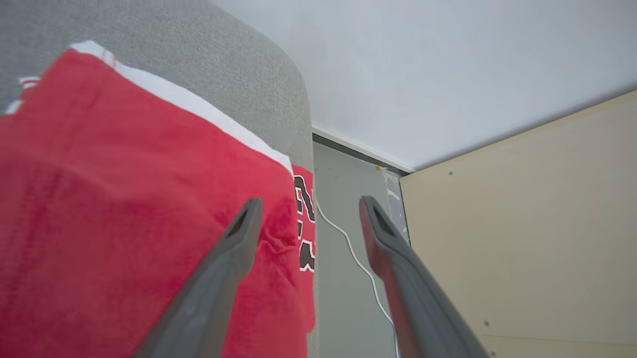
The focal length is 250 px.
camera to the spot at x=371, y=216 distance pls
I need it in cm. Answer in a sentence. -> Measured from the camera, the spot at x=371, y=216 is 9.3 centimeters away.
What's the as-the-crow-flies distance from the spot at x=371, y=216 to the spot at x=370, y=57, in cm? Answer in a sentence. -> The distance separating the spot at x=371, y=216 and the spot at x=370, y=57 is roughly 52.6 centimeters.
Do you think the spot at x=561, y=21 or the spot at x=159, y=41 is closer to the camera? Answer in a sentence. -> In the comparison between the spot at x=561, y=21 and the spot at x=159, y=41, the closer to the camera is the spot at x=159, y=41.
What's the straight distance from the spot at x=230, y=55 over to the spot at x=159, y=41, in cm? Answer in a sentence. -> The real-world distance between the spot at x=230, y=55 and the spot at x=159, y=41 is approximately 7.3 centimeters.
